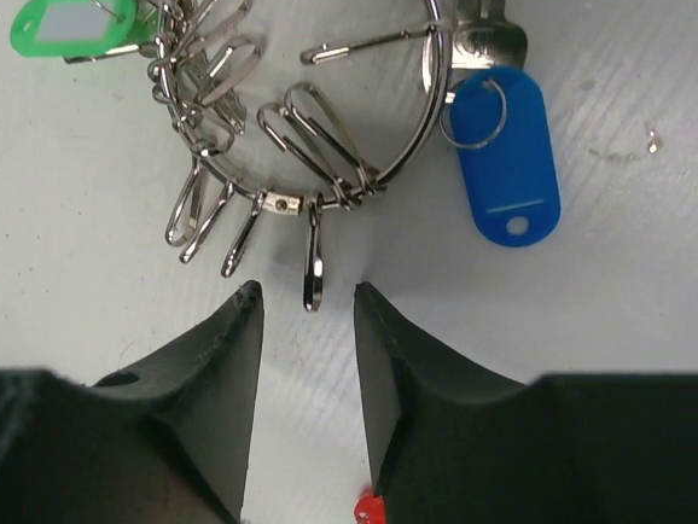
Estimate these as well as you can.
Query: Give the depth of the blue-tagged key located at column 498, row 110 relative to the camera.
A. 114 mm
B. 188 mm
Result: A
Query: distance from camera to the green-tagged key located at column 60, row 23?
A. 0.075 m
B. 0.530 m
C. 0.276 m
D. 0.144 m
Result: D
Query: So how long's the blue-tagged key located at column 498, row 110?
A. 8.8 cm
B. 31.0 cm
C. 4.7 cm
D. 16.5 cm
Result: C
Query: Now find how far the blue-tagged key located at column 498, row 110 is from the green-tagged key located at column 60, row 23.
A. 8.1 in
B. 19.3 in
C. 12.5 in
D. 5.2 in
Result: D
